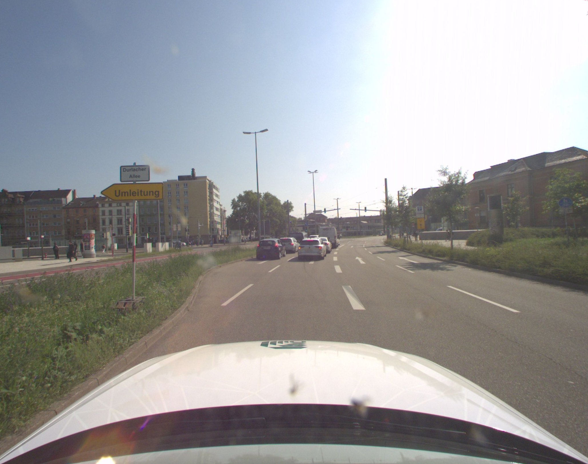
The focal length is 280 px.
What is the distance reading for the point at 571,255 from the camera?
9.25 metres

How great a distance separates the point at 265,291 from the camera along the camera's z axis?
25.2ft

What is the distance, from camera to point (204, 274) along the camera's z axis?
35.9ft

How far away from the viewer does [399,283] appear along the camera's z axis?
9037 mm

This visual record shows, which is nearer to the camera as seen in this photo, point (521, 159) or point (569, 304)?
point (569, 304)

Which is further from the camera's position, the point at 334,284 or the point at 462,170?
the point at 462,170

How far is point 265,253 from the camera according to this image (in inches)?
739

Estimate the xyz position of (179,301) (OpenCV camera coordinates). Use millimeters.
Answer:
(-2383, 1412, 5609)

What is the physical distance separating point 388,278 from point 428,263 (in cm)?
598

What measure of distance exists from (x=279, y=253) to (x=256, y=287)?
34.3 ft

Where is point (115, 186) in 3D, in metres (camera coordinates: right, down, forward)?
(-3.58, -0.90, 5.38)

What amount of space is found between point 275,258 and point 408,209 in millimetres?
15669

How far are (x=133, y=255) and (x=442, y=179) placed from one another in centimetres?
2647

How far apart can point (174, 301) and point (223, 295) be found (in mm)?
1679

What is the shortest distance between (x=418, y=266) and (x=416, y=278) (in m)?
4.28

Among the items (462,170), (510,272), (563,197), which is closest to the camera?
(510,272)

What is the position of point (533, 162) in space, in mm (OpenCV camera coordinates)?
(41719, -11974, 51162)

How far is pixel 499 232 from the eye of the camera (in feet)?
77.1

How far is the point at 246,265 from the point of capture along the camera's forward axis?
49.7ft

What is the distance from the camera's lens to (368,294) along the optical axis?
7.36 m

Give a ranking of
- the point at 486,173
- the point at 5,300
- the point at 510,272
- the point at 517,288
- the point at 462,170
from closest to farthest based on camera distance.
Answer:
the point at 5,300 < the point at 517,288 < the point at 510,272 < the point at 462,170 < the point at 486,173

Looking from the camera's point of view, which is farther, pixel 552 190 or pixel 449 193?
pixel 552 190

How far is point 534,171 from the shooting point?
49.3 m
